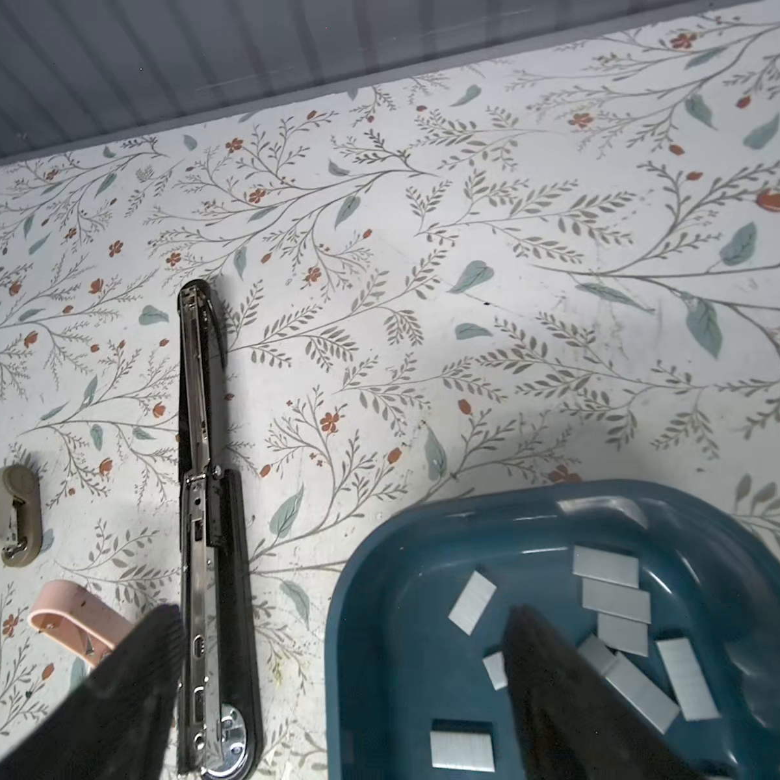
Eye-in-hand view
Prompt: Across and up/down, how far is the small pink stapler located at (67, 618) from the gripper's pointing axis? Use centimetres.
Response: left by 14.0 centimetres; down by 11.6 centimetres

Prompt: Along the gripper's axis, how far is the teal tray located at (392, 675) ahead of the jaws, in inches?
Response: approximately 2.7 inches

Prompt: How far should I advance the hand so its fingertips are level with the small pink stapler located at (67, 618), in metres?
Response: approximately 0.089 metres

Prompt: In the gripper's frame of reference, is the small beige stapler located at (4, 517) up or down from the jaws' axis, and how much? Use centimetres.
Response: down by 12.5 centimetres

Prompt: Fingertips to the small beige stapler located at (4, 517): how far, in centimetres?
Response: approximately 30.8 centimetres

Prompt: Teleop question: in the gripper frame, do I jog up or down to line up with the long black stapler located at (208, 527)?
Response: down

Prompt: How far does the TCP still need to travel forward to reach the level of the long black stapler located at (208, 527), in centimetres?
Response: approximately 13.0 centimetres

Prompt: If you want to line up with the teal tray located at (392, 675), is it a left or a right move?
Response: right

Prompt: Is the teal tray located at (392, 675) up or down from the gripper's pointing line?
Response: down

